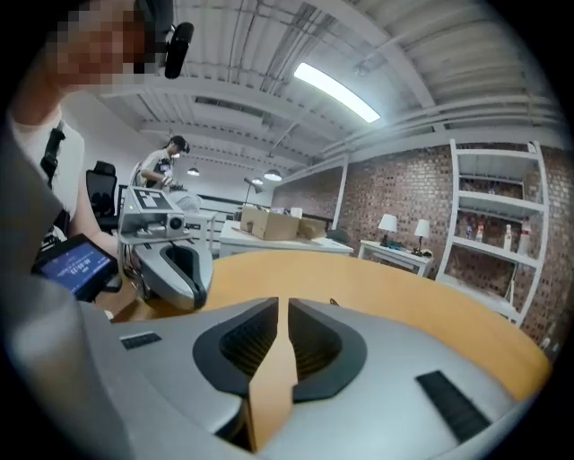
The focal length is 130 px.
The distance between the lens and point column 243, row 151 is 4.11m.
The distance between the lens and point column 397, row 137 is 1.62m.
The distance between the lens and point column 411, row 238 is 1.49m.
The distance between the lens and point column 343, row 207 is 2.79m.
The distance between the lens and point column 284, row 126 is 2.57m.
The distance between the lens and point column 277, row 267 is 0.38m.
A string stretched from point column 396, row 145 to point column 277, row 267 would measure 2.75m.
